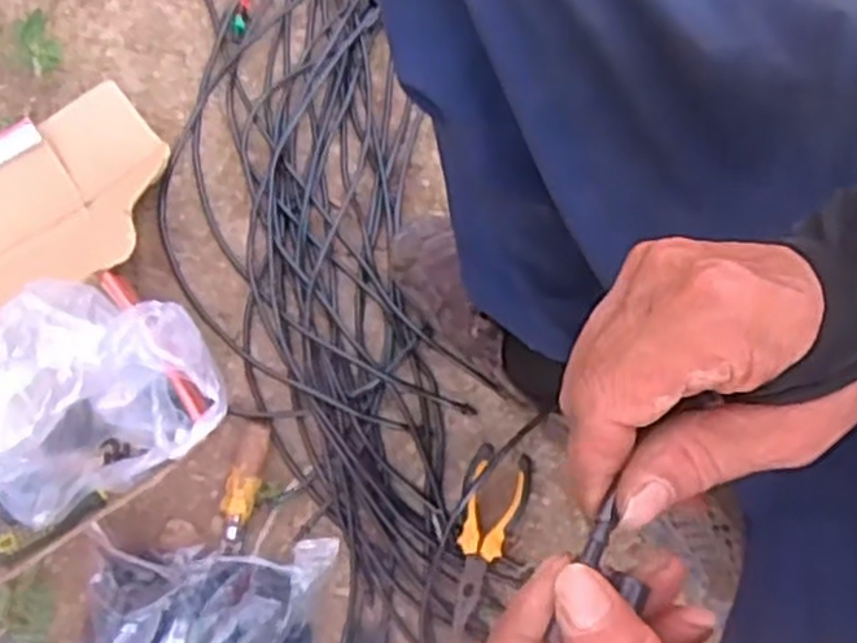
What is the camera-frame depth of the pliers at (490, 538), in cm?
74.4
